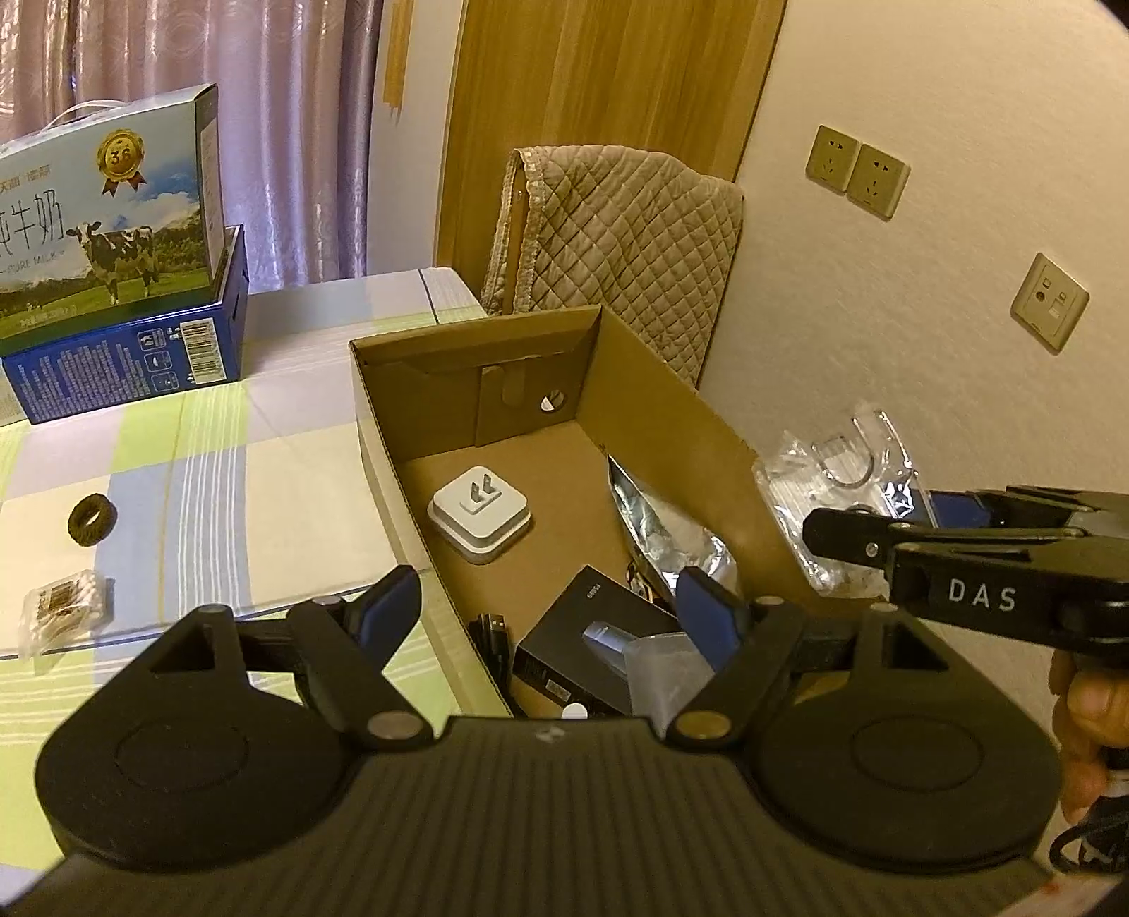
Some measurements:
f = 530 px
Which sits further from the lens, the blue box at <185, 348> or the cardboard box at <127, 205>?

blue box

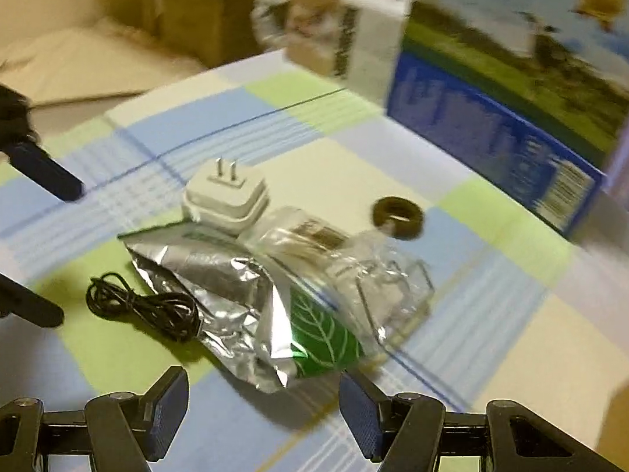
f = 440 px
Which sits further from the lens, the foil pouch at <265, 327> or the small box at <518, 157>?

small box

